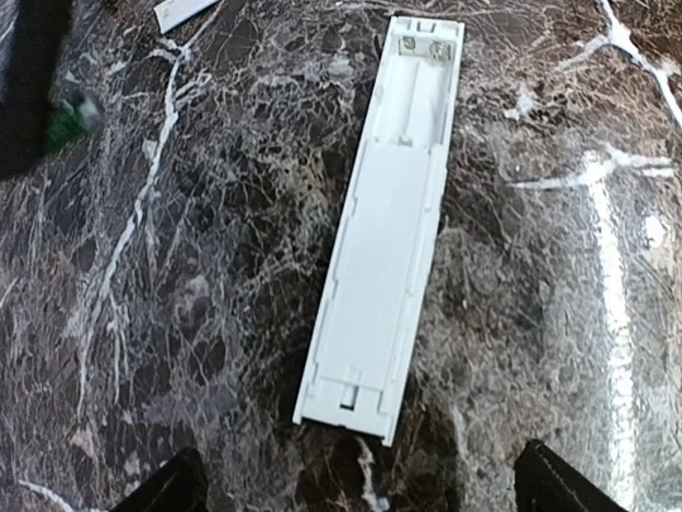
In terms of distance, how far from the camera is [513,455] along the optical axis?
12.4 centimetres

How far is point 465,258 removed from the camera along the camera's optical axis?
0.14 m

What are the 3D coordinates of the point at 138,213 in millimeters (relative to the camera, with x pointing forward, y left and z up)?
(180, 91, 19)

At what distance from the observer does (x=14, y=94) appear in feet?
0.22

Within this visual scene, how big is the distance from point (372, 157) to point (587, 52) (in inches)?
4.50

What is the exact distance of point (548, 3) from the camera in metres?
0.17

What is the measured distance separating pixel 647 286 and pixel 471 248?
0.07 m

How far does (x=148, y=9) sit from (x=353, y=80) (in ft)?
0.52

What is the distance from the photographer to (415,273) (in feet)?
0.41

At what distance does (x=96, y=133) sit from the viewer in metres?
0.20

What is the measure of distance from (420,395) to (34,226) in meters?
0.21

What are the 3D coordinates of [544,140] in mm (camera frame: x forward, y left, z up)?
(149, -77, 43)

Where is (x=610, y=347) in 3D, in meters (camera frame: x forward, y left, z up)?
(0.125, -0.091, -0.031)

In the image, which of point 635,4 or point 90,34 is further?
point 90,34

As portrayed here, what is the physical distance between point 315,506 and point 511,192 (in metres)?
0.13

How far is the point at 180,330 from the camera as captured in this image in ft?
0.53

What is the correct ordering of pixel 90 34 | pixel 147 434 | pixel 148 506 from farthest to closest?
1. pixel 90 34
2. pixel 147 434
3. pixel 148 506

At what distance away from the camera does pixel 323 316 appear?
12.7 cm

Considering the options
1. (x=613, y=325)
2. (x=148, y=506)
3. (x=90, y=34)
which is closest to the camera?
(x=148, y=506)

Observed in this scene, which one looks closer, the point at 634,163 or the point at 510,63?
the point at 634,163

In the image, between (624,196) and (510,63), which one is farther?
(510,63)

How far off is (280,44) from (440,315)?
143mm

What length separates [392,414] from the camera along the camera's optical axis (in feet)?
0.38
